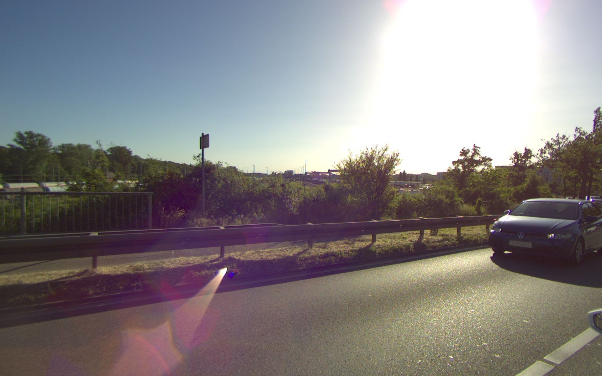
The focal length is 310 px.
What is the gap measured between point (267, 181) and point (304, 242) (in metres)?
4.71

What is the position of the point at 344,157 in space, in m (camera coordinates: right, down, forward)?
(1.73, -1.32, 13.05)

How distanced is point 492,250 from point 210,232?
6.96 m

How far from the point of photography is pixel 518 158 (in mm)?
36382

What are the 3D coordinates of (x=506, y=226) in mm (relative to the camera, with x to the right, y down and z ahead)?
(5261, 907, 7990)

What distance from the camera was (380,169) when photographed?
13.0m

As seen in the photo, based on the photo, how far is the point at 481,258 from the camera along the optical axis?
6952mm

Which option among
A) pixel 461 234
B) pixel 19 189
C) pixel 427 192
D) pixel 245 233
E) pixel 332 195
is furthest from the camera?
pixel 427 192

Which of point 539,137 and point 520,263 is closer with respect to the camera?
point 520,263

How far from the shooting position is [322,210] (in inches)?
460

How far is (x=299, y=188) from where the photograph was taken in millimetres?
12115

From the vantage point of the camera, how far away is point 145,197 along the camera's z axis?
8371 millimetres

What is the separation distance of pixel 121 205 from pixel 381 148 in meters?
10.0

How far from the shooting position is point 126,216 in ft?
26.1

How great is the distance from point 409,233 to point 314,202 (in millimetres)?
3557

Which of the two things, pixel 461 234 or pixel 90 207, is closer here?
pixel 90 207

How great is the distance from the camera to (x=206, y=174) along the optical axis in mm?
9455

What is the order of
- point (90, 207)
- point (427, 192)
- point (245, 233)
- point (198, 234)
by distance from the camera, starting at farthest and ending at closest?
point (427, 192)
point (90, 207)
point (245, 233)
point (198, 234)

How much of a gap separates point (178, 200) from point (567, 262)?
9483 millimetres

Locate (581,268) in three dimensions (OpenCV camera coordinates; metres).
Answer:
(5.63, 1.51, 6.24)

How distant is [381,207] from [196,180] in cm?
753

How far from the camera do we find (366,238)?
26.4ft

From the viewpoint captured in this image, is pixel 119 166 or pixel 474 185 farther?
pixel 474 185
